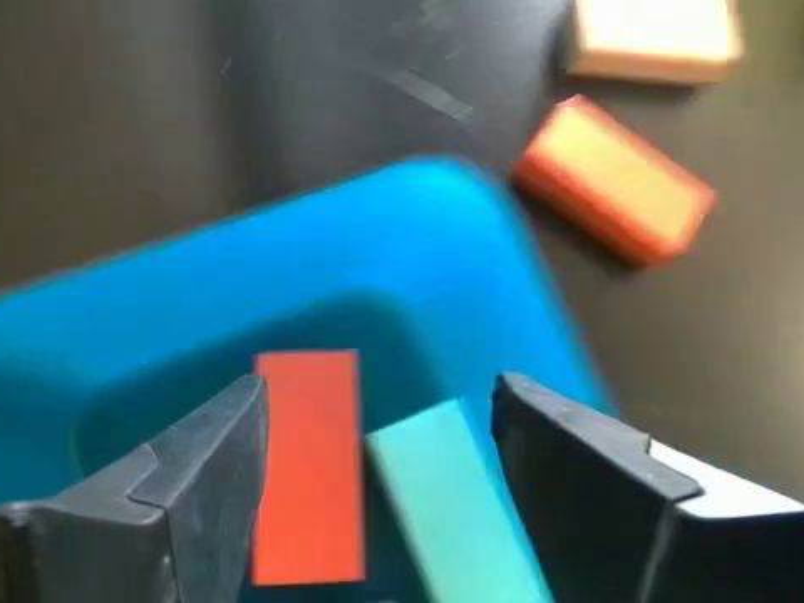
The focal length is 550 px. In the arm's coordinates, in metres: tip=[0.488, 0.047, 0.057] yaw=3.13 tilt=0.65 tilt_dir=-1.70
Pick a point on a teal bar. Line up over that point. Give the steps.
Teal bar: at (446, 505)
Where the gripper would land: (364, 410)
Offset right in the picture: about 0.022 m
Offset up in the picture: about -0.024 m
Picture right, in the arm's axes = (cos(yaw), sin(yaw)) = (cos(3.13), sin(3.13)) = (-1.000, 0.012)
Picture up, in the arm's axes = (-sin(yaw), cos(yaw)) = (-0.012, -1.000)
Move = offset right * picture right + offset up * picture up = 0.022 * (-1.000, 0.012) + (-0.024) * (-0.012, -1.000) = (-0.022, 0.024) m
Target = tip + move = (0.488, 0.047) + (-0.022, 0.024) = (0.466, 0.071) m
Distance to move = sqrt((-0.022)^2 + 0.024^2) = 0.033 m
Already lined up (within 0.02 m)? 0.033 >= 0.02, so no
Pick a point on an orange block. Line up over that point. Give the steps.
Orange block: at (610, 180)
Where the gripper would land: (364, 410)
Offset right in the picture: about 0.083 m
Offset up in the picture: about 0.076 m
Picture right, in the arm's axes = (cos(yaw), sin(yaw)) = (cos(3.13), sin(3.13)) = (-1.000, 0.012)
Picture up, in the arm's axes = (-sin(yaw), cos(yaw)) = (-0.012, -1.000)
Move = offset right * picture right + offset up * picture up = 0.083 * (-1.000, 0.012) + 0.076 * (-0.012, -1.000) = (-0.084, -0.075) m
Target = tip + move = (0.488, 0.047) + (-0.084, -0.075) = (0.404, -0.028) m
Distance to move = sqrt((-0.084)^2 + (-0.075)^2) = 0.113 m
Already lined up (within 0.02 m)? 0.113 >= 0.02, so no
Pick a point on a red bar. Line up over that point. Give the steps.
Red bar: at (305, 461)
Where the gripper would land: (364, 410)
Offset right in the picture: about -0.015 m
Offset up in the picture: about -0.012 m
Picture right, in the arm's axes = (cos(yaw), sin(yaw)) = (cos(3.13), sin(3.13)) = (-1.000, 0.012)
Picture up, in the arm's axes = (-sin(yaw), cos(yaw)) = (-0.012, -1.000)
Move = offset right * picture right + offset up * picture up = -0.015 * (-1.000, 0.012) + (-0.012) * (-0.012, -1.000) = (0.015, 0.012) m
Target = tip + move = (0.488, 0.047) + (0.015, 0.012) = (0.503, 0.059) m
Distance to move = sqrt(0.015^2 + 0.012^2) = 0.019 m
Already lined up (within 0.02 m)? 0.019 < 0.02, so yes
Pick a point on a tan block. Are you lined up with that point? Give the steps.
Tan block: at (659, 39)
Where the gripper would land: (364, 410)
Offset right in the picture: about 0.110 m
Offset up in the picture: about 0.134 m
Picture right, in the arm's axes = (cos(yaw), sin(yaw)) = (cos(3.13), sin(3.13)) = (-1.000, 0.012)
Picture up, in the arm's axes = (-sin(yaw), cos(yaw)) = (-0.012, -1.000)
Move = offset right * picture right + offset up * picture up = 0.110 * (-1.000, 0.012) + 0.134 * (-0.012, -1.000) = (-0.112, -0.133) m
Target = tip + move = (0.488, 0.047) + (-0.112, -0.133) = (0.376, -0.086) m
Distance to move = sqrt((-0.112)^2 + (-0.133)^2) = 0.174 m
Lined up (within 0.02 m)? 0.174 >= 0.02, so no
